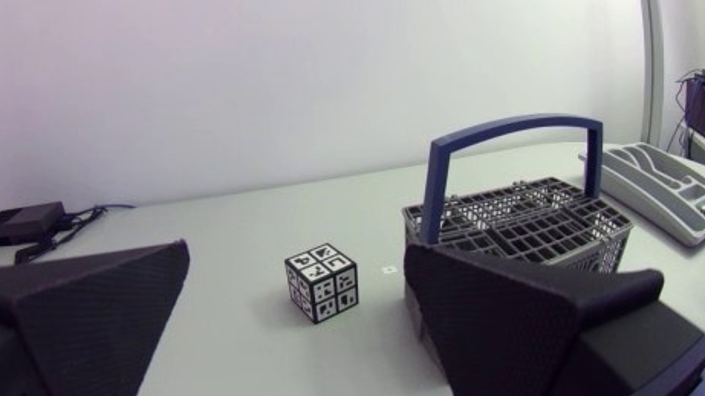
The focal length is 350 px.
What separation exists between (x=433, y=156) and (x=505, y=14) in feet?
2.490

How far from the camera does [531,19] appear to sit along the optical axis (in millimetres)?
792

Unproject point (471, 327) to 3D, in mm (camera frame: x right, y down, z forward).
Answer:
(29, 31, 76)

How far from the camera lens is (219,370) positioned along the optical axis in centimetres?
30.7

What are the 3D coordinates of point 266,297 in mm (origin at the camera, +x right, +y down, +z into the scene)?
(-106, 129, 422)

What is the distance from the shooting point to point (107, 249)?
0.527 metres

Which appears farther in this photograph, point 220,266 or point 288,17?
point 288,17

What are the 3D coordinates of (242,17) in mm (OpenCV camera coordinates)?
(-221, -377, 626)

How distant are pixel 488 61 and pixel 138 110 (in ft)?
2.831

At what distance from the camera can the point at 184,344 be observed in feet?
1.104

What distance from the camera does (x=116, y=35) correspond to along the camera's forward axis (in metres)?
0.561

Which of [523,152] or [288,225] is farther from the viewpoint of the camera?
[523,152]

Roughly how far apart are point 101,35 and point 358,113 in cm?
62.0

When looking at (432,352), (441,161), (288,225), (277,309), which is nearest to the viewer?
(441,161)

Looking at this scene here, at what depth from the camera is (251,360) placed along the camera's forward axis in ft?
1.065

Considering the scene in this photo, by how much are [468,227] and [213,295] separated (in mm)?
327

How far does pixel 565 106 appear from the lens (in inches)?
36.50

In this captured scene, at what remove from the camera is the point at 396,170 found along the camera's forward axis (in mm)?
817

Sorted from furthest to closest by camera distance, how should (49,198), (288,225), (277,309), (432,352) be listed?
(49,198)
(288,225)
(277,309)
(432,352)

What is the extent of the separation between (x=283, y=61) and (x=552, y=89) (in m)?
0.790

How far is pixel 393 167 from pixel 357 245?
0.364m

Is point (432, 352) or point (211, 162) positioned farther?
point (211, 162)

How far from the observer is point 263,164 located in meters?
0.761
